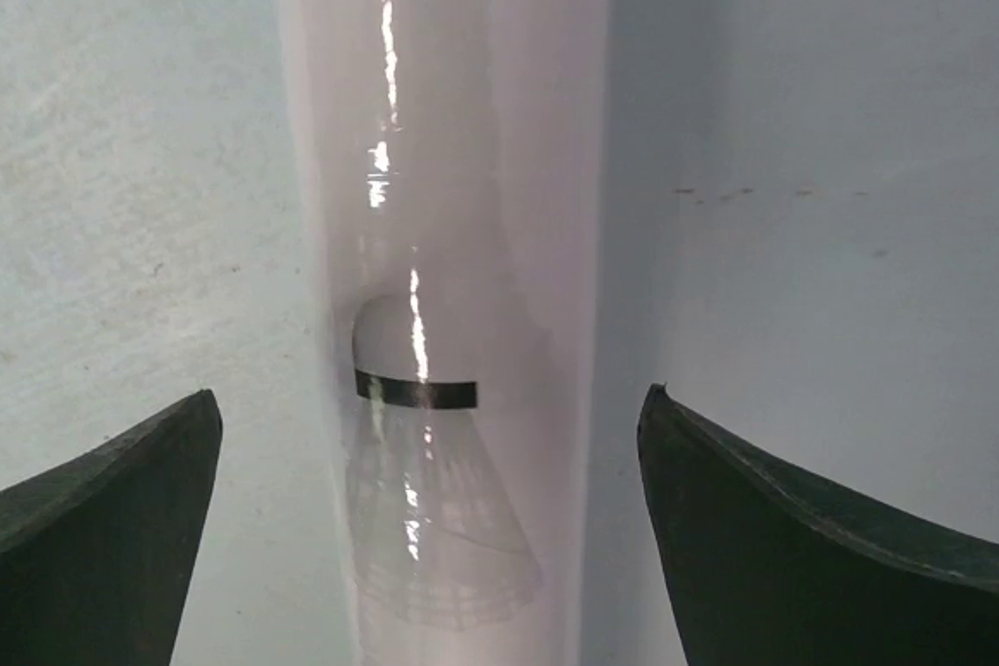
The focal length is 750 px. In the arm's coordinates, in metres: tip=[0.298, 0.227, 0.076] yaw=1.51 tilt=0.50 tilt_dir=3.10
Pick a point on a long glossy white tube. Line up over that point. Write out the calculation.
Long glossy white tube: at (440, 6)
Going straight down, the gripper lands at: (430, 300)
Error right in the picture ≈ 0.002 m
Error up in the picture ≈ 0.076 m
Picture right, in the arm's axes = (cos(yaw), sin(yaw)) = (cos(1.51), sin(1.51)) = (0.061, 0.998)
Picture up, in the arm's axes = (-sin(yaw), cos(yaw)) = (-0.998, 0.061)
Move = error right · picture right + error up · picture up = 0.002 · (0.061, 0.998) + 0.076 · (-0.998, 0.061) = (-0.076, 0.007) m
New position = tip + move = (0.298, 0.227) + (-0.076, 0.007) = (0.222, 0.234) m
Length of the move = √((-0.076)² + 0.007²) = 0.076 m
Lined up to begin with (within 0.02 m)? 0.076 ≥ 0.02, so no
